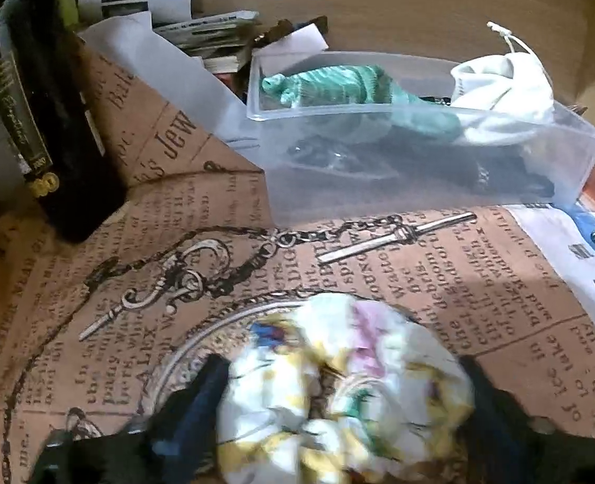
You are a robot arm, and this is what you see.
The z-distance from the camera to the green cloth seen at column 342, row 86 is 0.15 m.
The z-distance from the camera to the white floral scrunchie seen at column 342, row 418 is 0.08 m.
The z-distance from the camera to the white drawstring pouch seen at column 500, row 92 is 0.16 m.
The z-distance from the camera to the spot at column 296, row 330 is 0.11 m.
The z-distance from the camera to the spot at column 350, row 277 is 0.16 m.
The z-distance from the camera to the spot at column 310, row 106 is 0.14 m.
